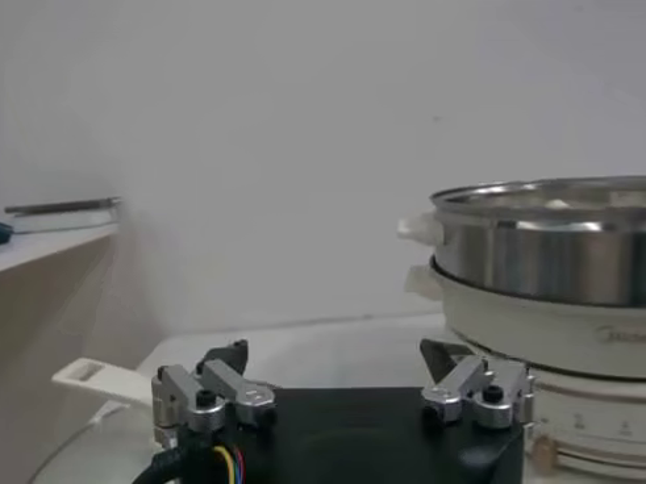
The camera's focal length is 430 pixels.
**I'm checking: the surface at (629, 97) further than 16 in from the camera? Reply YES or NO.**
YES

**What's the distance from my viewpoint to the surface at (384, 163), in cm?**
Its depth is about 69.6 cm.

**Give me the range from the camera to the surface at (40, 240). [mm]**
About 564 mm from the camera.

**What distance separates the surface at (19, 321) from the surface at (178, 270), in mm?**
Close to 311 mm.

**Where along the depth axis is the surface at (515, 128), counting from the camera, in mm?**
The surface at (515, 128) sits about 683 mm away.

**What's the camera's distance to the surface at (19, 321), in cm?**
Its depth is about 75.3 cm.

